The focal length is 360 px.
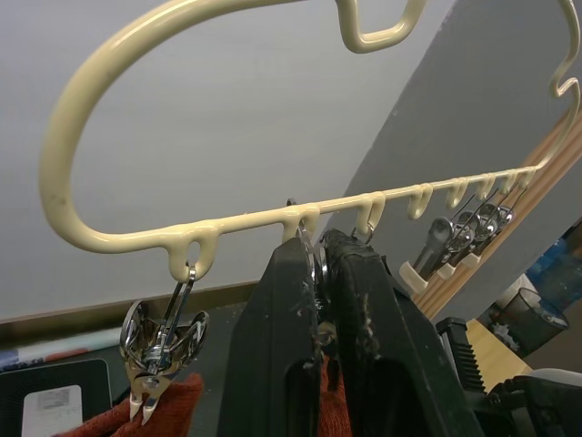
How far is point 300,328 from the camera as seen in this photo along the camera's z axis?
63 millimetres

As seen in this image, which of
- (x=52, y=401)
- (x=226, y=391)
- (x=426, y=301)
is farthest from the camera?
(x=52, y=401)

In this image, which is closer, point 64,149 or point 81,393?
point 64,149

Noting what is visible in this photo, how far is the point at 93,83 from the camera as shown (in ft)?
0.246

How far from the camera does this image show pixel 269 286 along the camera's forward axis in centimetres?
7.4

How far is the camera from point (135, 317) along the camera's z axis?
128 mm

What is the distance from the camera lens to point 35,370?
2.762ft

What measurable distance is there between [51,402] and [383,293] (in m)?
1.016

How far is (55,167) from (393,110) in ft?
3.496

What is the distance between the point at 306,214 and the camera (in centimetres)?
11.5

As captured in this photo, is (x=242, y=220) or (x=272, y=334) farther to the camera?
(x=242, y=220)

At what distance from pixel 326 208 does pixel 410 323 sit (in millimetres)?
64

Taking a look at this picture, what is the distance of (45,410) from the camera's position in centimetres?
79.2

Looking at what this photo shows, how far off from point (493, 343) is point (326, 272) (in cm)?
61.2

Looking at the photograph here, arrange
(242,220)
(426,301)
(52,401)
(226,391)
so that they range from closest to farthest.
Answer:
(226,391), (242,220), (426,301), (52,401)

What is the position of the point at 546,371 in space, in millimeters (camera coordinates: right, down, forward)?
(117, 72, 159)

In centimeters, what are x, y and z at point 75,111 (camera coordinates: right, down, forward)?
(-4.5, -2.1, 7.6)

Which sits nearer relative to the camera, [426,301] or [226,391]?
[226,391]

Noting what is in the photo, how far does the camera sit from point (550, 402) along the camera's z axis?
144 millimetres

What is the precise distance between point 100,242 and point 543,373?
0.188m

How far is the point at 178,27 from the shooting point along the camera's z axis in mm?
77

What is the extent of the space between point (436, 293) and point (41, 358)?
0.916 metres

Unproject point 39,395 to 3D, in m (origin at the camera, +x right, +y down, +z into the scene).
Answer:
(-0.569, 0.417, 0.808)
